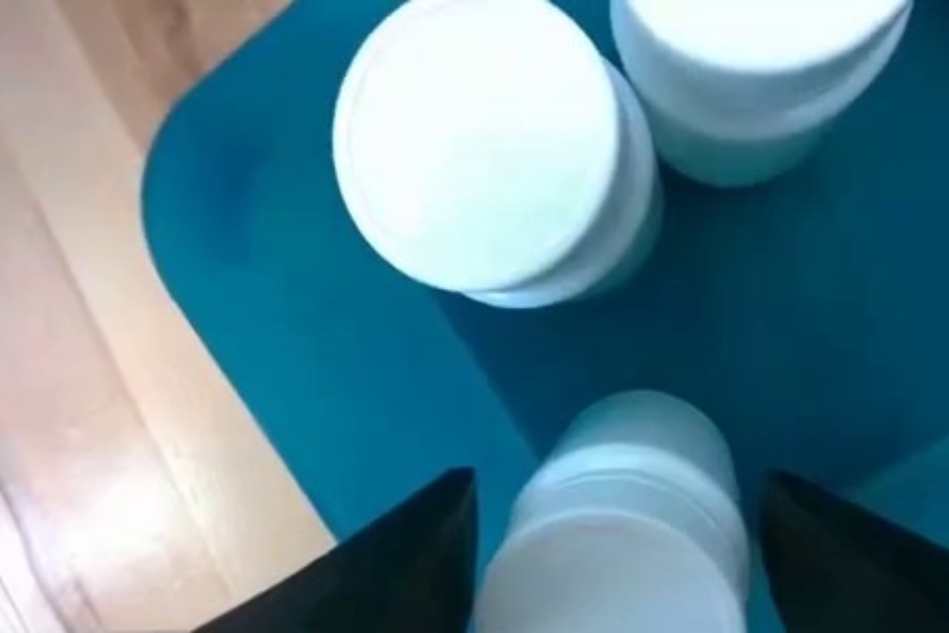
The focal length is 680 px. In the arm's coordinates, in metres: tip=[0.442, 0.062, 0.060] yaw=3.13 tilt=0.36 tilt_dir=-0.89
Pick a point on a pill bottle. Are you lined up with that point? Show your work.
Pill bottle: at (614, 594)
Where the gripper would land: (621, 499)
Offset right in the image ≈ 0.004 m
Offset up in the image ≈ -0.004 m
Image right, in the arm's axes = (cos(yaw), sin(yaw)) = (cos(3.13), sin(3.13)) = (-1.000, 0.012)
Image up, in the arm's axes = (-sin(yaw), cos(yaw)) = (-0.012, -1.000)
Move = offset right × image right + offset up × image up = 0.004 × (-1.000, 0.012) + (-0.004) × (-0.012, -1.000) = (-0.004, 0.004) m
Goal = tip + move = (0.442, 0.062) + (-0.004, 0.004) = (0.438, 0.066) m
Distance to move = √((-0.004)² + 0.004²) = 0.006 m
Lined up (within 0.02 m)? 0.006 < 0.02, so yes
